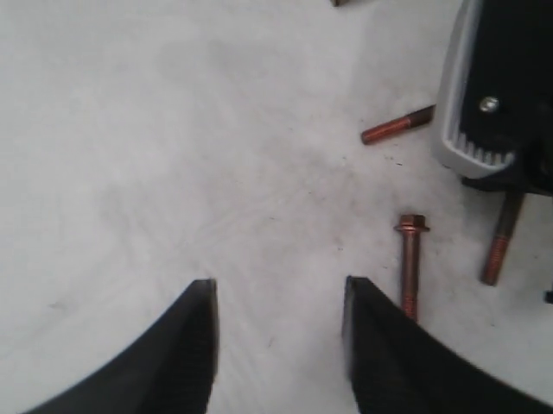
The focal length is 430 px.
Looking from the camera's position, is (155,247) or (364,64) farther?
(364,64)

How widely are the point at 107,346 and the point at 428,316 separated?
0.178 metres

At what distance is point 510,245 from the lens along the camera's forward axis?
0.252 meters

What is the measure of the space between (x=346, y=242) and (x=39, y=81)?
8.30 inches

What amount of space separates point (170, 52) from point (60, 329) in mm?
175

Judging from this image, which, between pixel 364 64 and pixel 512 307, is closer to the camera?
pixel 512 307

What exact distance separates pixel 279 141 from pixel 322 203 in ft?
0.152

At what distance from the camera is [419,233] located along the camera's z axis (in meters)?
0.244

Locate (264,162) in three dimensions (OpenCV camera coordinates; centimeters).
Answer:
(-0.7, -1.6, 25.8)

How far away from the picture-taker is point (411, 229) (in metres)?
0.241

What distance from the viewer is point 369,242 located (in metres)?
0.250

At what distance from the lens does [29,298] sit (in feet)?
0.781

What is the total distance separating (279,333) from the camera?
23.8 centimetres

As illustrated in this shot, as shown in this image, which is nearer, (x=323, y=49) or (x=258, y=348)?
(x=258, y=348)

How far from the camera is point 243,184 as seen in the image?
25.5 cm

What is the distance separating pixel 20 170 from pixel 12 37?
8.8 cm

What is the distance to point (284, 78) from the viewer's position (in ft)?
0.884

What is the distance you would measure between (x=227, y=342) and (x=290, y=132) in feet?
0.419

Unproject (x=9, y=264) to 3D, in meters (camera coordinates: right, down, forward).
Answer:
(-0.150, 0.043, 0.242)

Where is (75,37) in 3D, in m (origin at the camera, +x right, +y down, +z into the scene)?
(-0.127, -0.095, 0.271)

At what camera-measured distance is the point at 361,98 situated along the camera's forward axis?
0.879 ft
